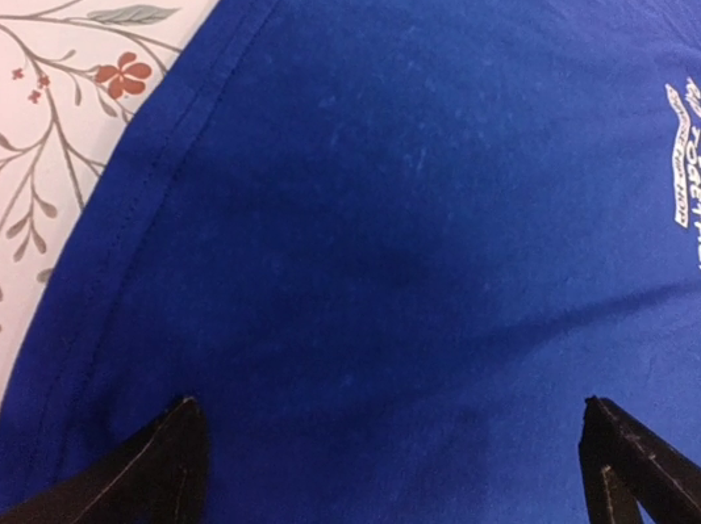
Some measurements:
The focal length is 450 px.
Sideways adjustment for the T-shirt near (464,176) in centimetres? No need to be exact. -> 2cm to the right.
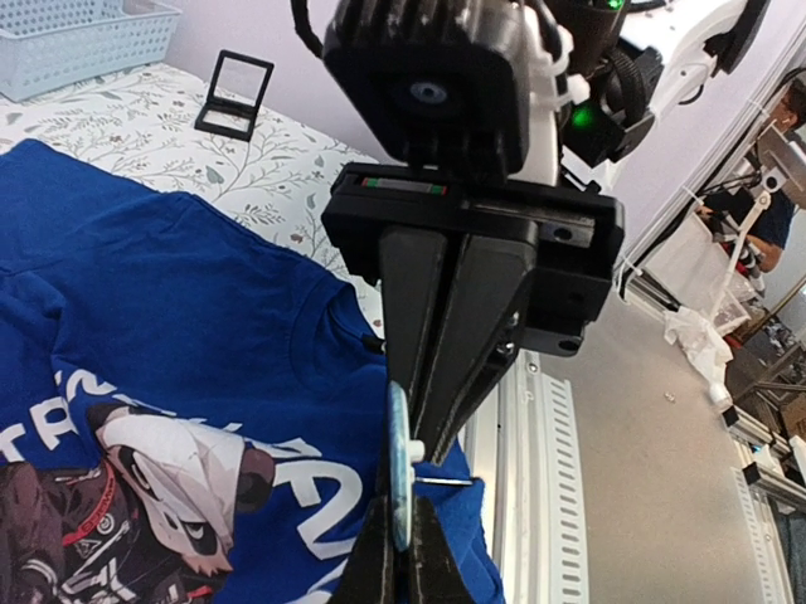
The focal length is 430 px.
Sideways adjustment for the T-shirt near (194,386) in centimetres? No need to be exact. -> 12cm to the left.
